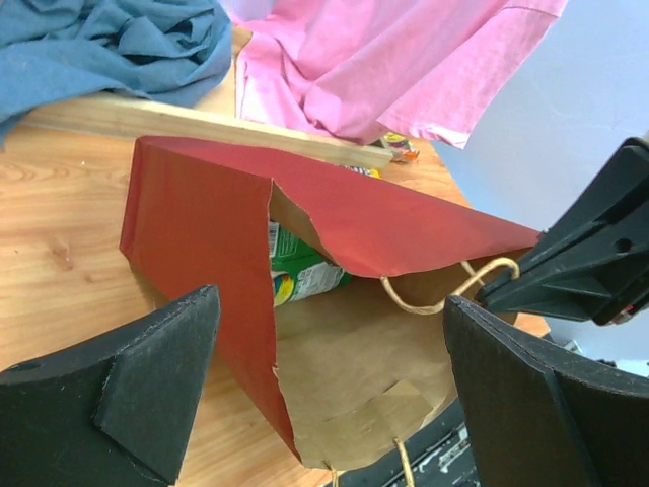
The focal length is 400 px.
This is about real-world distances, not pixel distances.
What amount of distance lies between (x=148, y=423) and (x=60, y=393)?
36 mm

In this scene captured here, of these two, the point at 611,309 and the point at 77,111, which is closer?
the point at 611,309

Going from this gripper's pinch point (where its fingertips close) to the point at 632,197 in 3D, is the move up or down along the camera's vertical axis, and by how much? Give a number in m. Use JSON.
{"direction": "up", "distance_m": 0.046}

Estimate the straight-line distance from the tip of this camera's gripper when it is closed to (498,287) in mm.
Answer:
137

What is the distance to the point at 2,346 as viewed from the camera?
30.2cm

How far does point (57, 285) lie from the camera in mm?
345

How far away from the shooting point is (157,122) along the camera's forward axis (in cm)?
46.0

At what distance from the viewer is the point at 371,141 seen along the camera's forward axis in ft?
2.121

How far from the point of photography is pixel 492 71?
455 mm

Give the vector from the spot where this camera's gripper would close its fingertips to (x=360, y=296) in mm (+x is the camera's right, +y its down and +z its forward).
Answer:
(38, 43, 348)

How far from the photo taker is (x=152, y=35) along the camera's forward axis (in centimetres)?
44.8

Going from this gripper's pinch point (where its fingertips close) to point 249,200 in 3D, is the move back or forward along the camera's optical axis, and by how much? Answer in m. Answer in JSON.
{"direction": "forward", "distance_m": 0.083}

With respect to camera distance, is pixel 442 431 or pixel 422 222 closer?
pixel 422 222

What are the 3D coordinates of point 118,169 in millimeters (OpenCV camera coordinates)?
(-238, -87, 441)

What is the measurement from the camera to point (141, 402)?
90 mm

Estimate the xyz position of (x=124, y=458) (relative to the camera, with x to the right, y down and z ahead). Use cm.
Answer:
(-4.4, 4.5, 8.3)

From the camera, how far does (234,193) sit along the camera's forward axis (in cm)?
24.2

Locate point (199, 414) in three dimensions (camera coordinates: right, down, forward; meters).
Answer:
(-0.119, 0.151, 0.356)

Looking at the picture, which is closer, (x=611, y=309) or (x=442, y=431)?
(x=611, y=309)

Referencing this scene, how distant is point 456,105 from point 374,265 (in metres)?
0.334

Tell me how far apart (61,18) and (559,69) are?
0.835 m

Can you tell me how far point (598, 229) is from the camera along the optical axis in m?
0.230

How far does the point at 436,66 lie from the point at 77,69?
391 mm

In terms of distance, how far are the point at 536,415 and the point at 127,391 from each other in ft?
0.279

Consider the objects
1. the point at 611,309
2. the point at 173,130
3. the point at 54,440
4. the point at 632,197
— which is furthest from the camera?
the point at 173,130

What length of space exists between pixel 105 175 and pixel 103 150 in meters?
0.035

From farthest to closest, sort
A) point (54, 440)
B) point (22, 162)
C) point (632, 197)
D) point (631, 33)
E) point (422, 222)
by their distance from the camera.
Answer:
point (631, 33) → point (22, 162) → point (422, 222) → point (632, 197) → point (54, 440)
